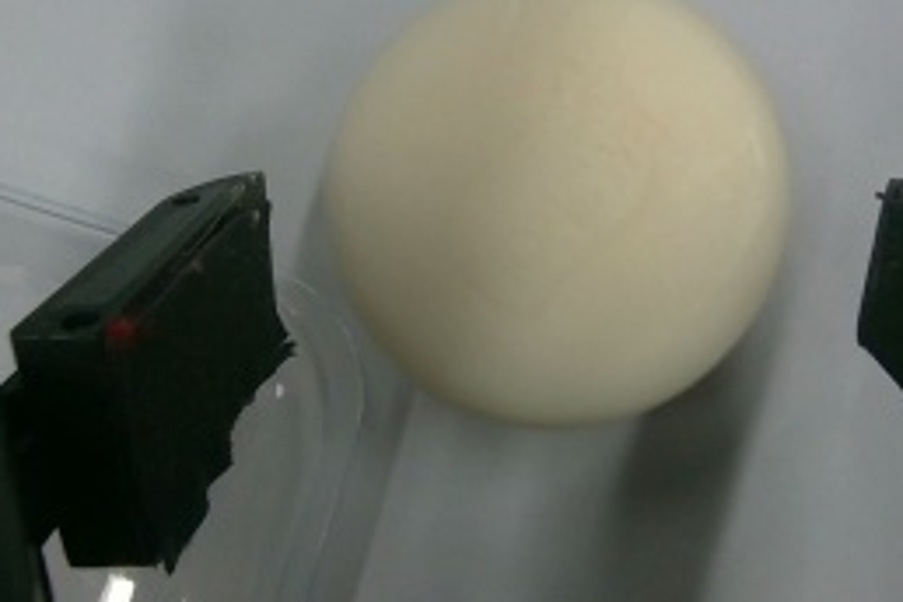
> Would you say the cream ball near <558, 194> is wider than 0.03 meters?
Yep
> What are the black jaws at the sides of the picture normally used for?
Gripping and picking up objects.
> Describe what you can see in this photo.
A smooth, round, cream-coloured object sits on a plain grey surface and casts a shadow. Black gripper fingers with jagged edges show at the left and right sides. Something clear with a curved edge is at the lower left.
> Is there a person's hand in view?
No, there isn't.
